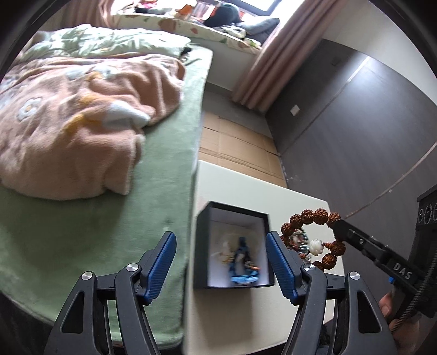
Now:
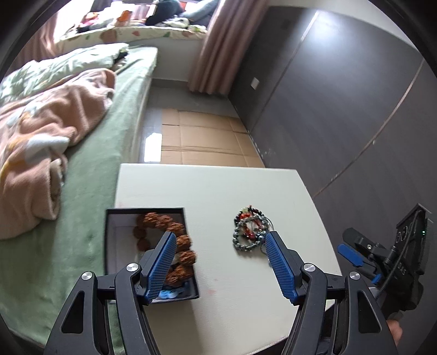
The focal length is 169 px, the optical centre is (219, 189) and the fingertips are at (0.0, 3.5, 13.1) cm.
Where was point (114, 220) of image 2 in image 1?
[212, 213]
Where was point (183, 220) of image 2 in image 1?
[265, 224]
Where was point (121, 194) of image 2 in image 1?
[201, 189]
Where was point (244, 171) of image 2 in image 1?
[283, 190]
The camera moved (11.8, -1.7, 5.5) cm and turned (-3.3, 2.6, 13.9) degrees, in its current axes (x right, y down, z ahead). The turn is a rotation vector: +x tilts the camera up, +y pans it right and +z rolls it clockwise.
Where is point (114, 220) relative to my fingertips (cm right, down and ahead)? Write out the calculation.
In image 1: (212, 213)
Lens distortion: too large to triangulate
Depth ≈ 18.3 cm
Right of the camera ≈ -13.6 cm
Down from the camera ≈ 3.9 cm
Offset = (right, down, depth) - fingertips = (-13.6, 3.9, 18.3) - (0.0, 3.5, 13.1) = (-13.6, 0.4, 5.2) cm
Between the fingers? no
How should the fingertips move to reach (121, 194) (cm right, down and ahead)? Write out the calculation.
In image 1: (201, 189)
Lens distortion: too large to triangulate
Depth ≈ 25.0 cm
Right of the camera ≈ -16.7 cm
Down from the camera ≈ 0.9 cm
Offset = (right, down, depth) - fingertips = (-16.7, 0.9, 25.0) - (0.0, 3.5, 13.1) = (-16.7, -2.6, 11.9) cm
Between the fingers? no
